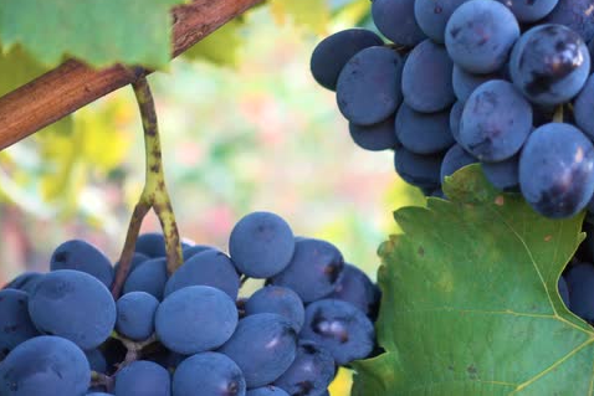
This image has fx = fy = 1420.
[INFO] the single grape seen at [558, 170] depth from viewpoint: 31.5 cm
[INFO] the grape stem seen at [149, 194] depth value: 37.2 cm
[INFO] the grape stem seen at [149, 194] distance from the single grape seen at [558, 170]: 11.4 cm
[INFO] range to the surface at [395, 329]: 37.7 cm
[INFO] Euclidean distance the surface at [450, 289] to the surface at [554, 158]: 6.3 cm
